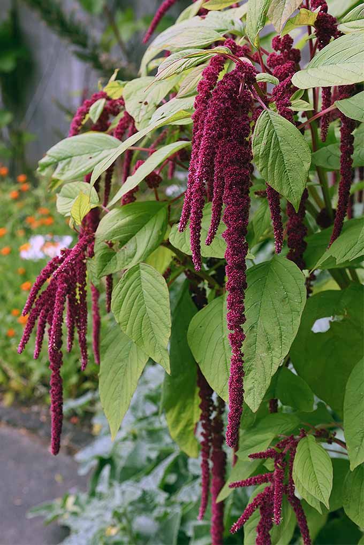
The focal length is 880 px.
camera depth of the dark red flower cluster at (x=52, y=316) (inches) ... 37
the drooping flower tassel at (x=56, y=364) distance from lens (inches) ... 37
depth excess of the green leaf at (x=182, y=380) over the surface at (x=352, y=54) (inches) ... 12
the surface at (x=122, y=215) depth from viewpoint (inches) ... 38
the surface at (x=59, y=283) depth estimate (inches) ... 36
depth to the surface at (x=359, y=441) (inches) ... 36
3D dist the surface at (x=59, y=283) to the green leaf at (x=182, y=380) (inches) ... 11
the dark red flower cluster at (x=52, y=316) ↔ the drooping flower tassel at (x=56, y=364) distance (inches) ... 2
